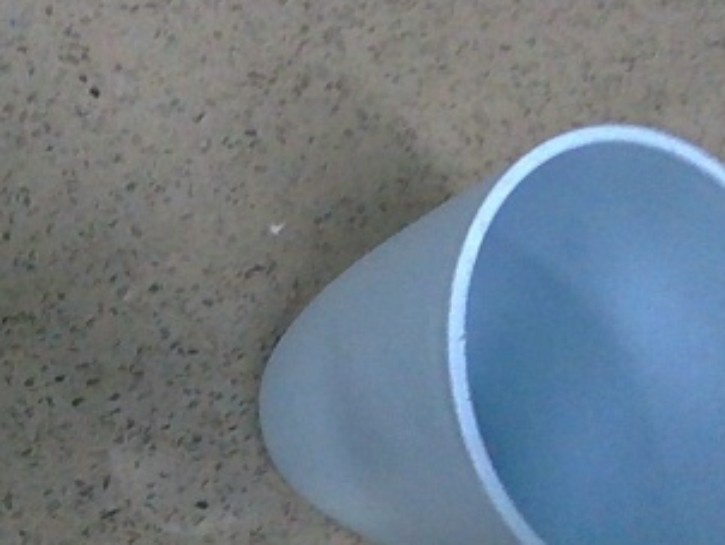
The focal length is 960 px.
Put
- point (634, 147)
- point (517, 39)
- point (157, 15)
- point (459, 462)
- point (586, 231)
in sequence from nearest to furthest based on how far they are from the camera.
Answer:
1. point (459, 462)
2. point (634, 147)
3. point (586, 231)
4. point (157, 15)
5. point (517, 39)

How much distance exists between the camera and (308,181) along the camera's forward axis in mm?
255

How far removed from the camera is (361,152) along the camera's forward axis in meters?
0.27

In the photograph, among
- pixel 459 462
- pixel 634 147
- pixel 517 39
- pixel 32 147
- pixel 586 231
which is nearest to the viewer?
pixel 459 462

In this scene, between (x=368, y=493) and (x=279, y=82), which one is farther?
(x=279, y=82)

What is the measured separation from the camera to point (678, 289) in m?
0.20

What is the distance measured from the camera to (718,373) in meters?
0.19

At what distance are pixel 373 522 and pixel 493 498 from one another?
55mm

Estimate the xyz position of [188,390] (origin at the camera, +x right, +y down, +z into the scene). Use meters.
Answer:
(-0.042, 0.028, 0.225)

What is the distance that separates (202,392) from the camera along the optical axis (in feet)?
0.74

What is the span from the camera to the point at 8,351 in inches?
8.12

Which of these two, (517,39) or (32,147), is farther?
(517,39)

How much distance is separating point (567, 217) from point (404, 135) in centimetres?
9.3

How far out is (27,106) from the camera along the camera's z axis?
0.726 ft

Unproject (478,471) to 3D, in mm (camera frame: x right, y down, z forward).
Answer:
(16, 28, 136)

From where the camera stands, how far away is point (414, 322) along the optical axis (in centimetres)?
15.0

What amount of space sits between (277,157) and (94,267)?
0.192 feet

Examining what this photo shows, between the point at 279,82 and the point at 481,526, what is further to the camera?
the point at 279,82

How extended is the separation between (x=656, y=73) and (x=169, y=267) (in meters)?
0.19

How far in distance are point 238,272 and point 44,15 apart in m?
0.08

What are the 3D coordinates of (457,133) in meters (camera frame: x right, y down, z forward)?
(0.026, -0.039, 0.284)

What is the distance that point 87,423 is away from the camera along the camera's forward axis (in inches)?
8.33

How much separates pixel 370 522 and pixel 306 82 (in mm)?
126
